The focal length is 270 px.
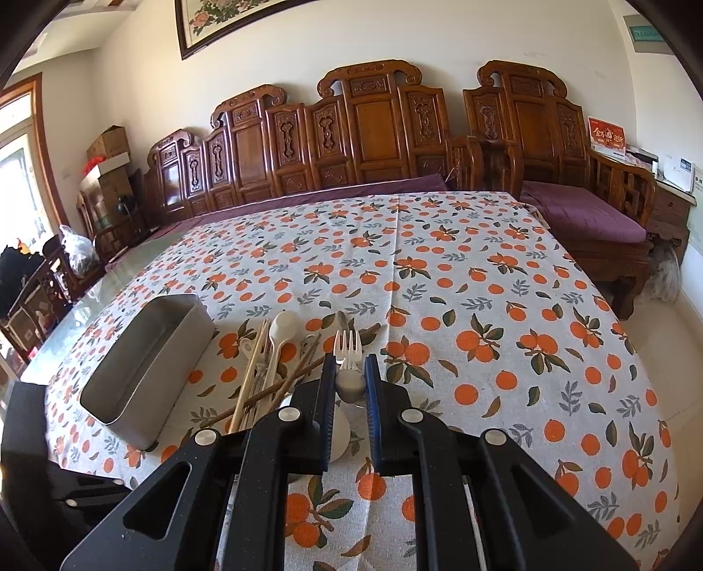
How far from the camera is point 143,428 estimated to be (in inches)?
7.37

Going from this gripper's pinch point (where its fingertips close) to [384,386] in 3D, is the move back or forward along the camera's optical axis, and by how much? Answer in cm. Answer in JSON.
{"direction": "back", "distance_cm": 3.1}

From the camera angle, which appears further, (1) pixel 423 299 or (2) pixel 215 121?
(2) pixel 215 121

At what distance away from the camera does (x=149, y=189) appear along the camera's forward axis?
154.6cm

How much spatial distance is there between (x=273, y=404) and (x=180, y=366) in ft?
0.419

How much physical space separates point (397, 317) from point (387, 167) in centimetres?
110.8

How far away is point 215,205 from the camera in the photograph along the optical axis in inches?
58.18

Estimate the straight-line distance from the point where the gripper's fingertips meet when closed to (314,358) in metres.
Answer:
0.149

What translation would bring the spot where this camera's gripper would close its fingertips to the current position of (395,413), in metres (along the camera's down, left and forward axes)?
(0.002, -0.014, -0.047)

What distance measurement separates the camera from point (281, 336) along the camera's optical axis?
0.902 ft

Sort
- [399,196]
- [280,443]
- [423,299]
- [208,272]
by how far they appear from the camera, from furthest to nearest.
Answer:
1. [399,196]
2. [208,272]
3. [423,299]
4. [280,443]

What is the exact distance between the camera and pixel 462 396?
20.4 centimetres

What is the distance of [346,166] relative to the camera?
1232 mm

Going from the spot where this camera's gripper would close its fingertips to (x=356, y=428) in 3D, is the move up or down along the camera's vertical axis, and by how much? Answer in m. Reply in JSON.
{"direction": "down", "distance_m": 0.070}

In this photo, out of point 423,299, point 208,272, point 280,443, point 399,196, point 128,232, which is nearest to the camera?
point 280,443

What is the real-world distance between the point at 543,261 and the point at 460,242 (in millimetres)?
142

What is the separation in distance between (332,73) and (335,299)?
1.307 metres

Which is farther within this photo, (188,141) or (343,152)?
(188,141)

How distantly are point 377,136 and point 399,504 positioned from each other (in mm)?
1353

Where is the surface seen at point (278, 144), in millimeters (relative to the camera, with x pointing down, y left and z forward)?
(-813, 381, 1252)

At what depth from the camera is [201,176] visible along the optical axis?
1.421 m

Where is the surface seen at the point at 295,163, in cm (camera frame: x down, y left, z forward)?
(-69.5, 28.3, 127.7)

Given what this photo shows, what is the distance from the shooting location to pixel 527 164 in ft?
3.262

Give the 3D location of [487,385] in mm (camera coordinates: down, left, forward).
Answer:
(78, -120, 206)

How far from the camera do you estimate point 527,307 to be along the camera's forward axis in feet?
0.875

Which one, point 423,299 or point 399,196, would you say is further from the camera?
point 399,196

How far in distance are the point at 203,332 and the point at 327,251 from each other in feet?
0.803
